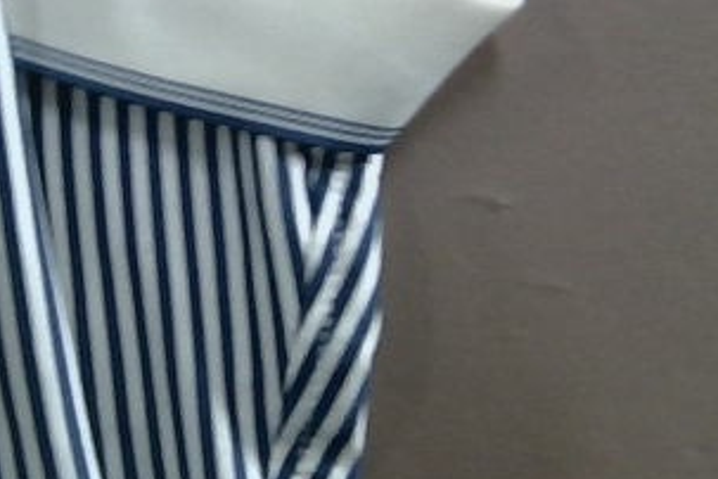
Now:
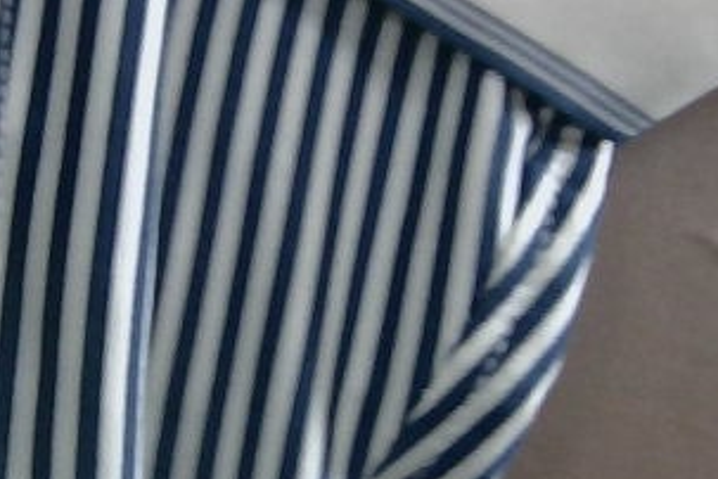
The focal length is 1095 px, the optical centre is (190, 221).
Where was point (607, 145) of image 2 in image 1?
[375, 155]
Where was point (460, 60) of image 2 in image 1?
[243, 134]
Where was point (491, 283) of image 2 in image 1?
[307, 280]
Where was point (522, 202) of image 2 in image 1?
[315, 217]
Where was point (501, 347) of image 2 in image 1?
[328, 322]
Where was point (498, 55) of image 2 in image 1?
[261, 123]
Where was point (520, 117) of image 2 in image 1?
[294, 159]
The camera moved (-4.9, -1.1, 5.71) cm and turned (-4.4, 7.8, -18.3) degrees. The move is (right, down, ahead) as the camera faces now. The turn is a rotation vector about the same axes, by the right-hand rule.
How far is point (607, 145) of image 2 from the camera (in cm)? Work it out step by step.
In image 1: (375, 155)
Lens distortion: small
With the camera's turn undone = (375, 155) rotated by (4.4, -7.8, 18.3) degrees = (252, 111)
Parallax in x = 252 − 607 = -355 px
Pixels from centre = 252 − 190 = 62 px
Depth = (focal length × move right − pixels from centre × move ahead) / parallax = (1095 × (-4.9) − 62 × 5.71) / (-355) = (-5365.5 − 354.02) / (-355) = -5719.52 / (-355) = 16.1 cm
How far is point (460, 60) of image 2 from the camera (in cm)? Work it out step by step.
In image 1: (243, 134)
Lens distortion: small
With the camera's turn undone = (243, 134) rotated by (4.4, -7.8, 18.3) degrees = (134, 47)
Parallax in x = 134 − 460 = -326 px
Pixels from centre = 134 − 190 = -56 px
Depth = (focal length × move right − pixels from centre × move ahead) / parallax = (1095 × (-4.9) − (-56) × 5.71) / (-326) = (-5365.5 − (-319.76)) / (-326) = -5045.74 / (-326) = 15.5 cm
